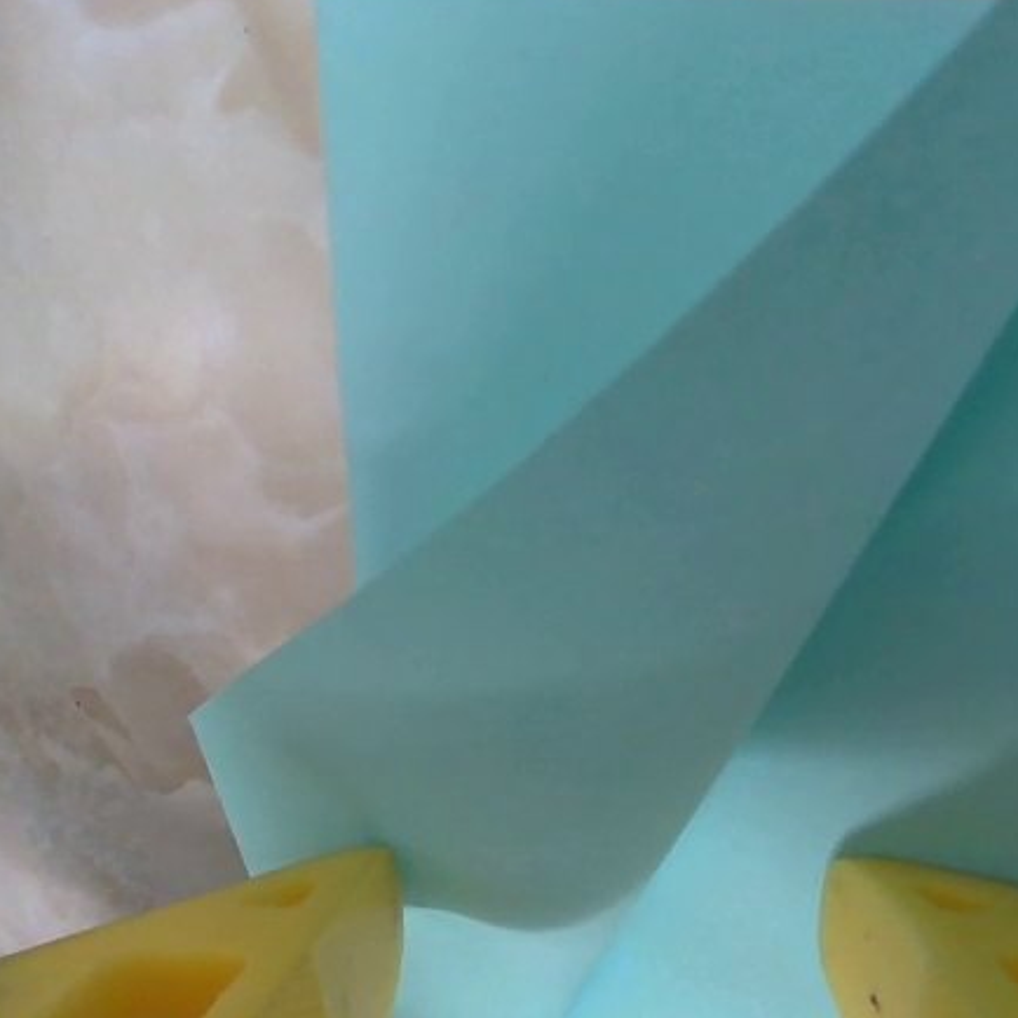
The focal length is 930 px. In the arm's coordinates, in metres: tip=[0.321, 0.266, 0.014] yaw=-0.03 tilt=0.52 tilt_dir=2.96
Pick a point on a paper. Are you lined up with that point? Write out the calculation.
Paper: pixel (662, 322)
Where the gripper would land: (629, 886)
Offset right in the image ≈ 0.000 m
Offset up in the image ≈ 0.056 m
Image right, in the arm's axes = (cos(yaw), sin(yaw)) = (cos(-0.03), sin(-0.03)) = (1.000, -0.030)
Image up, in the arm's axes = (-sin(yaw), cos(yaw)) = (0.030, 1.000)
Move = offset right * image right + offset up * image up = 0.000 * (1.000, -0.030) + 0.056 * (0.030, 1.000) = (0.002, 0.056) m
New position = tip + move = (0.321, 0.266) + (0.002, 0.056) = (0.323, 0.322) m
Length of the move = sqrt(0.002^2 + 0.056^2) = 0.056 m
Lined up (within 0.02 m)? 0.056 >= 0.02, so no
